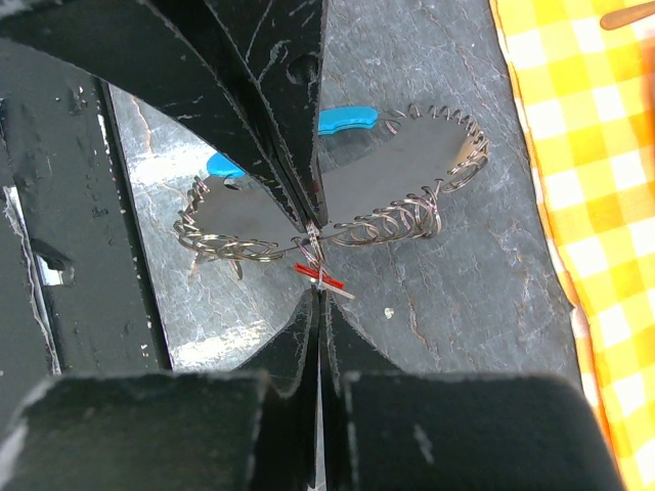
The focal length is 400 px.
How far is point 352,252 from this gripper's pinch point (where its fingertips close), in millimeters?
126

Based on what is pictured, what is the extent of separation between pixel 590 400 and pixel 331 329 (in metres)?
0.27

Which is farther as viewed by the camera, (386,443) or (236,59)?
(236,59)

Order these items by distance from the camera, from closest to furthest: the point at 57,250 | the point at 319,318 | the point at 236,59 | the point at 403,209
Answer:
the point at 236,59
the point at 319,318
the point at 403,209
the point at 57,250

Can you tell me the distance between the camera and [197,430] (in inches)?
1.22

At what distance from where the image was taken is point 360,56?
0.901ft

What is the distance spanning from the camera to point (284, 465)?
53 mm

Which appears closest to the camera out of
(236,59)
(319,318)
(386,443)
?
(386,443)

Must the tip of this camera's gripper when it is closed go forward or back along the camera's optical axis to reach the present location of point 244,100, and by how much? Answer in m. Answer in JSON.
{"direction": "back", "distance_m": 0.054}

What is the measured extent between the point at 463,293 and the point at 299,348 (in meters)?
0.21

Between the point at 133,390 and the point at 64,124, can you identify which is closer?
the point at 133,390

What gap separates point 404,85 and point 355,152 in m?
0.06

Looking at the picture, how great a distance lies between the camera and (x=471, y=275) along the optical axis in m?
0.28

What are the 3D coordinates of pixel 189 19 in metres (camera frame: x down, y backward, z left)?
(-0.038, -0.067, 0.023)

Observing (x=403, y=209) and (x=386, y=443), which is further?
(x=403, y=209)

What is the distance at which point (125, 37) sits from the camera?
6.3 centimetres

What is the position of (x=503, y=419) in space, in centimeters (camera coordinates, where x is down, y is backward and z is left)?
(1.4, -3.1, -1.4)

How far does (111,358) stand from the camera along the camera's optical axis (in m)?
0.26

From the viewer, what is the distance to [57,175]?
0.842 ft

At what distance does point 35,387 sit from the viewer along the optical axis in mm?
251

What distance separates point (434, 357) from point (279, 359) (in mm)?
215

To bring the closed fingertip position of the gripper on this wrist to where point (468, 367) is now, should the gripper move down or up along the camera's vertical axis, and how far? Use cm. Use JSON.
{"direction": "down", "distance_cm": 6.4}

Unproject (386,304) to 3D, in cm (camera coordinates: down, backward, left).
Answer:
(4.0, -27.4, -4.1)

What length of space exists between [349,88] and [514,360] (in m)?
0.22

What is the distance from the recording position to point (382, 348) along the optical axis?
10.75 inches

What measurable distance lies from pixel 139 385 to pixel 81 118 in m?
0.28

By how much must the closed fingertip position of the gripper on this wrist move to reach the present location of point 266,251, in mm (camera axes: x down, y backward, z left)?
(-19, -12, 22)
